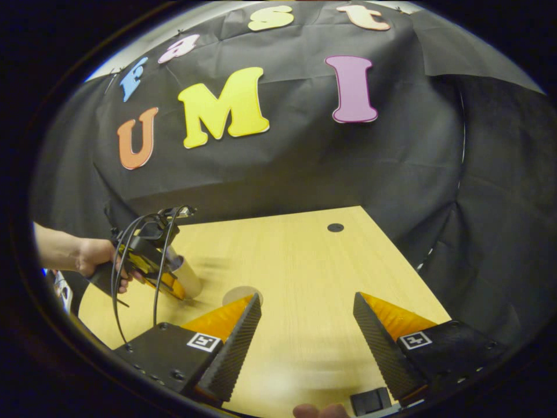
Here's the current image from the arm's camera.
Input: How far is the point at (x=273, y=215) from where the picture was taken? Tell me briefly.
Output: 770 millimeters from the camera.
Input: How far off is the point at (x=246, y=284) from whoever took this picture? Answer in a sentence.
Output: It's about 427 millimeters away.
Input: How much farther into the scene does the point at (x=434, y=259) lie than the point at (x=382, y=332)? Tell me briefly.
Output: About 616 millimeters.
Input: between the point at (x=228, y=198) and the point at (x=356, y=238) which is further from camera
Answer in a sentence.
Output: I think the point at (x=228, y=198).
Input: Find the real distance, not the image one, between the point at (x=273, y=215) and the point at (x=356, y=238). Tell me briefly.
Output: Close to 365 millimeters.
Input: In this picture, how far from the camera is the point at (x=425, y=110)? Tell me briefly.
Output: Maybe 453 millimeters.
